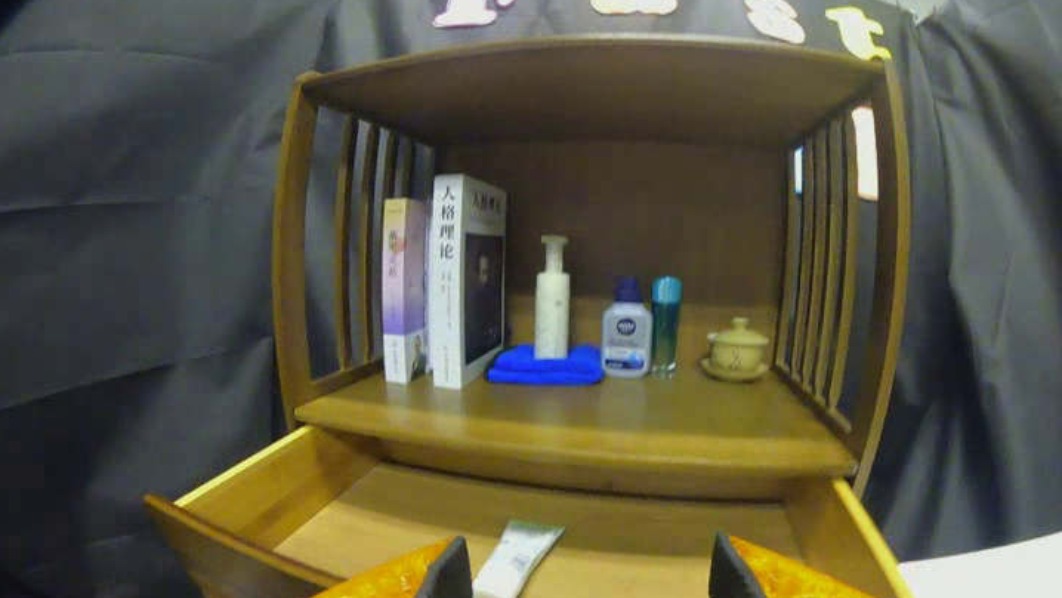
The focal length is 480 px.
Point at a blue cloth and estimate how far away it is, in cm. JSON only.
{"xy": [519, 369], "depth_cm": 55.6}
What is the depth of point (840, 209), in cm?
44.3
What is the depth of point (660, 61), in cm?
36.2
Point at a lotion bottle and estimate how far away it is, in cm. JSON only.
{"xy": [552, 280], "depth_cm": 60.1}
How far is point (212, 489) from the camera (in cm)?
27.6
